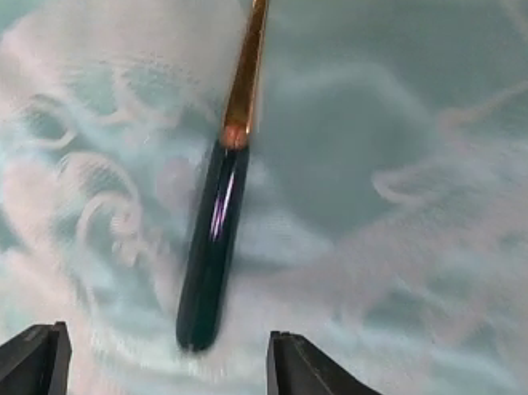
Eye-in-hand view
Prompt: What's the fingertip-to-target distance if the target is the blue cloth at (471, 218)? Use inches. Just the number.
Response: 4.0

